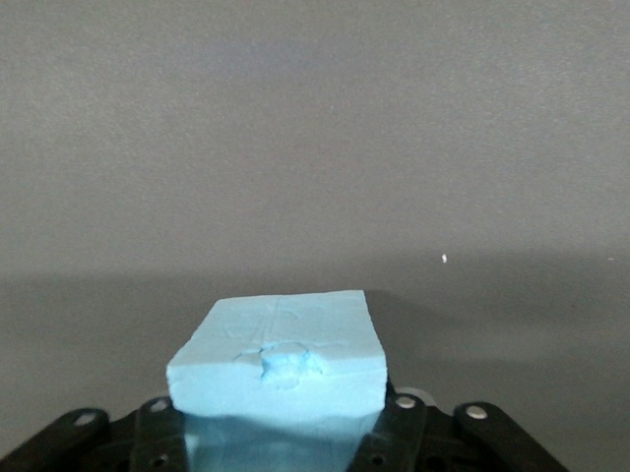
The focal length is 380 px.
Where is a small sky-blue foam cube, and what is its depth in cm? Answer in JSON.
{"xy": [280, 358], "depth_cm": 10.5}
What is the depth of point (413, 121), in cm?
15.7
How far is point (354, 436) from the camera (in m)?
0.108
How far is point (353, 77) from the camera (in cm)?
15.5
